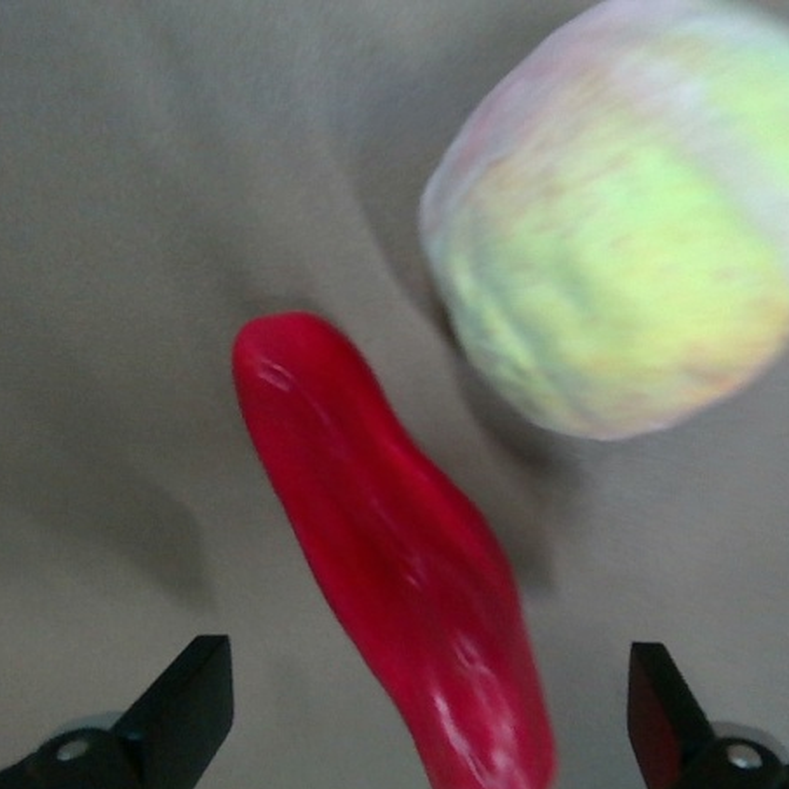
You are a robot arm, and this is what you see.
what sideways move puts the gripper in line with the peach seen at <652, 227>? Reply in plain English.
The lateral move that lines the hand up with the peach seen at <652, 227> is 40 mm to the right.
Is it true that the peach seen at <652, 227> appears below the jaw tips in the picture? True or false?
False.
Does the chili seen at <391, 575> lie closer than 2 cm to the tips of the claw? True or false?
false
